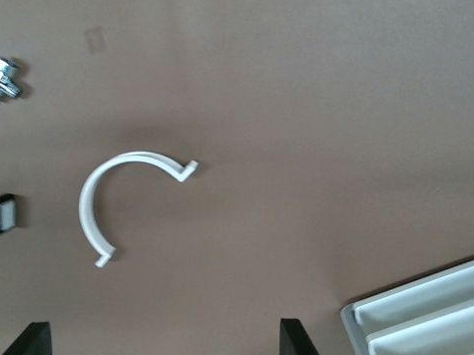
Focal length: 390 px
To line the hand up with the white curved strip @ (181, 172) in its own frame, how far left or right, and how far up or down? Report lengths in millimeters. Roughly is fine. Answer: 4 millimetres to the left, 46 millimetres up.
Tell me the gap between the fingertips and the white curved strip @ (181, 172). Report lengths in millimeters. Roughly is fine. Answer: About 331 millimetres.
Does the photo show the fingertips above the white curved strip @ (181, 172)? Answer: No.
